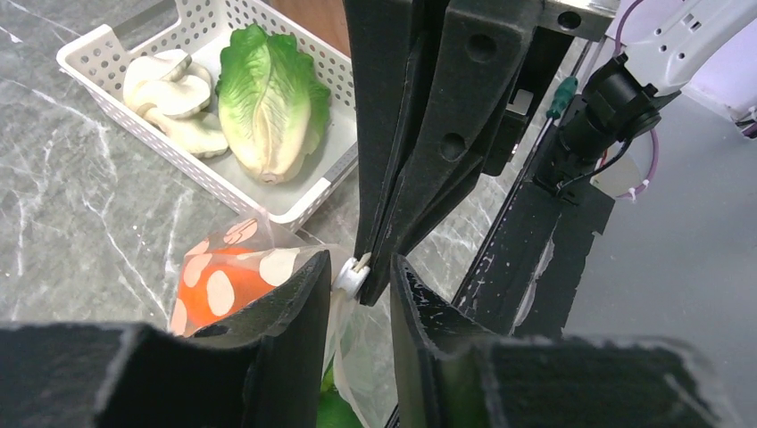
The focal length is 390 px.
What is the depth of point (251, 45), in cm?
39.0
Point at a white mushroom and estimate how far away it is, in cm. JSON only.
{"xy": [179, 97], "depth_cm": 39.9}
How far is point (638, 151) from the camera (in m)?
0.577
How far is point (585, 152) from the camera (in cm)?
51.7
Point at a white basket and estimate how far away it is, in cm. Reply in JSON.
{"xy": [95, 58], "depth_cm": 40.0}
